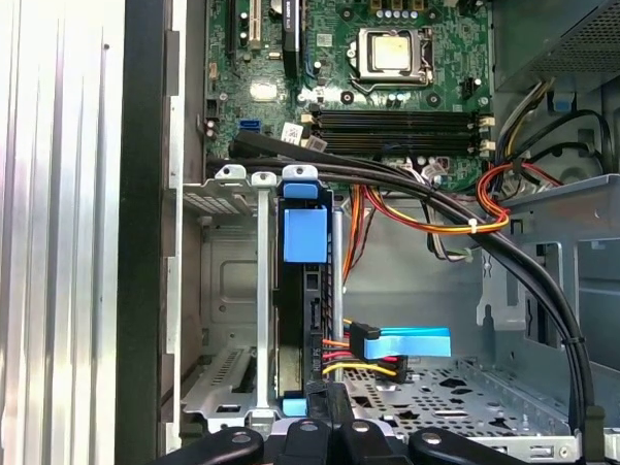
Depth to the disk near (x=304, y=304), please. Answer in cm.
About 20.3cm.

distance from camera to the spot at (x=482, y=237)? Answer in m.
The spot at (x=482, y=237) sits about 0.269m away.

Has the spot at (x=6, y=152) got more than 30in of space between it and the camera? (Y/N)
N.

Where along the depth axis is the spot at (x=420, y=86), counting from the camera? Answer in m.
Estimated at 0.354m.

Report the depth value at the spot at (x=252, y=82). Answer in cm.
Approximately 34.9cm.

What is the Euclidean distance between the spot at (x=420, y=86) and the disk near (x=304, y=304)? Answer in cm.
24.2cm or so.

